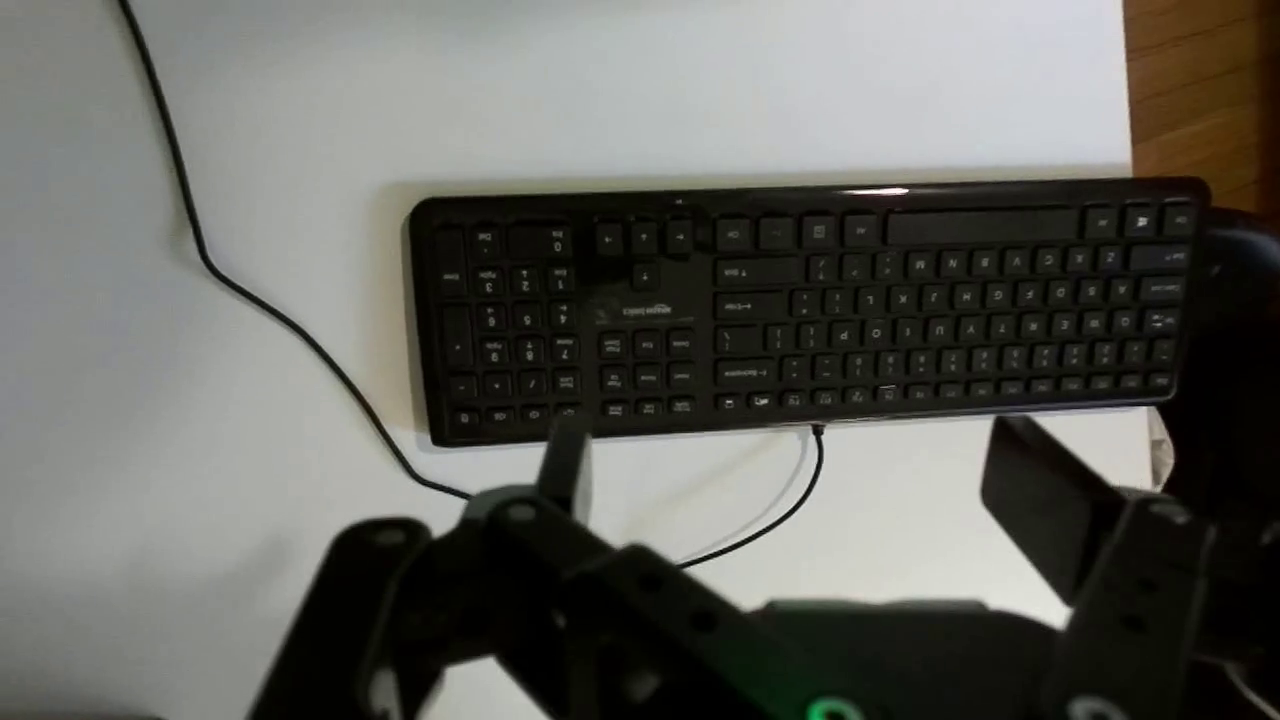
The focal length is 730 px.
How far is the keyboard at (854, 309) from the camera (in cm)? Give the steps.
Physical size ≈ 44.8 cm
Edges: (417, 322), (1185, 300)
Size in the image = sqrt((1185 - 417)^2 + (322 - 300)^2) = 768 px
Depth = focal length * physical size / size in the image = 730 * 44.8 / 768 = 42.6 cm
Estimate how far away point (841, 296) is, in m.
0.41
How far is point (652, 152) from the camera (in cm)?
39.5
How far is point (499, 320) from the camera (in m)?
0.40
